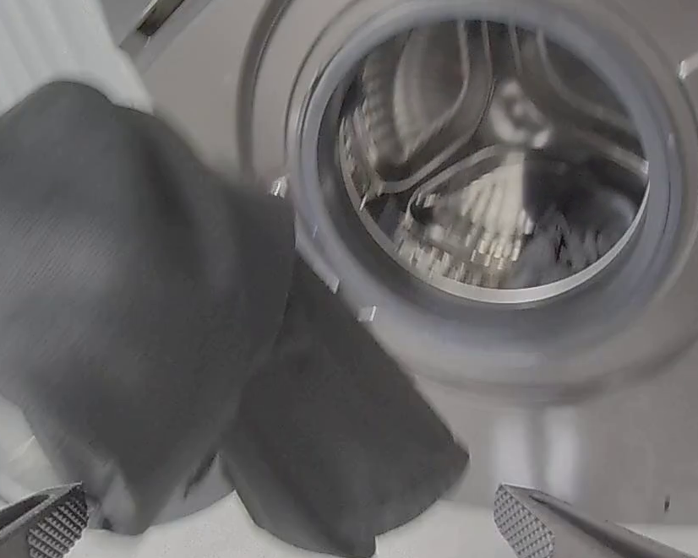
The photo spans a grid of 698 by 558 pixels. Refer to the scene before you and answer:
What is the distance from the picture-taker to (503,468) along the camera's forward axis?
501 mm

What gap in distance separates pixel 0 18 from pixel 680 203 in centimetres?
206.2

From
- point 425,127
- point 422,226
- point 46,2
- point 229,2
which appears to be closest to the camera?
point 229,2

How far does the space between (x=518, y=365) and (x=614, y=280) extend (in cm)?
12.1

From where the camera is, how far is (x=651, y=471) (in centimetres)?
39.5

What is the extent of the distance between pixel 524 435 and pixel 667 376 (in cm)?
16.6

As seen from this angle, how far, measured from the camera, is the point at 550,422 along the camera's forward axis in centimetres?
42.8

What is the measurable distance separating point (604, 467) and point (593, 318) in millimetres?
192

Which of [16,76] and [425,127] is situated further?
[16,76]

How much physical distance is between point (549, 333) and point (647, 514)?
27.9cm

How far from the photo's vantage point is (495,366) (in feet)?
1.427

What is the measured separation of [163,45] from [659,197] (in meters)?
0.472

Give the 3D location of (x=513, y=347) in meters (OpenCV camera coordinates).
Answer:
(0.156, 0.064, 0.408)

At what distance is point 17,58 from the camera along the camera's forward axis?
127.3 centimetres

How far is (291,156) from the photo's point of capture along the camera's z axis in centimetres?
42.3

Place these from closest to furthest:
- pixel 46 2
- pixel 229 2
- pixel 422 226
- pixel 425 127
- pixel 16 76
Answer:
pixel 229 2
pixel 425 127
pixel 422 226
pixel 46 2
pixel 16 76

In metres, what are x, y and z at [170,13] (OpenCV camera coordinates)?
(-0.174, -0.272, 0.376)

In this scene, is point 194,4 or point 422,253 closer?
point 194,4

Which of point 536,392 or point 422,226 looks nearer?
point 536,392

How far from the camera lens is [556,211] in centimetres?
64.7

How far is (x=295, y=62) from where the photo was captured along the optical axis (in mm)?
364

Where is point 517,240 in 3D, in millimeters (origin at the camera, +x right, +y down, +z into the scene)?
(269, -61, 686)

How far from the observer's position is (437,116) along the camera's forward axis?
615mm
